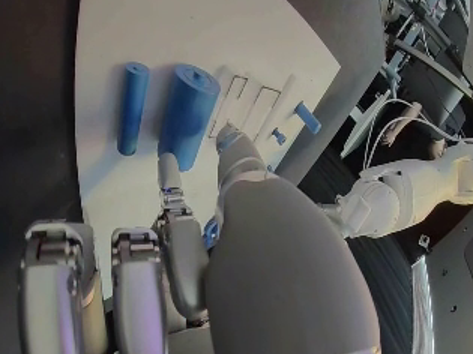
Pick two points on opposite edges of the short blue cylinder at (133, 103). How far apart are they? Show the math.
Real size ≈ 5.0 cm
Edge pixels: (128, 155), (137, 63)
Size in pixels = √((137 - 128)² + (155 - 63)²) = 92 px
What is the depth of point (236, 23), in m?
0.12
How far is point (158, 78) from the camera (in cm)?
12.0
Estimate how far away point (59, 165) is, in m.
0.11
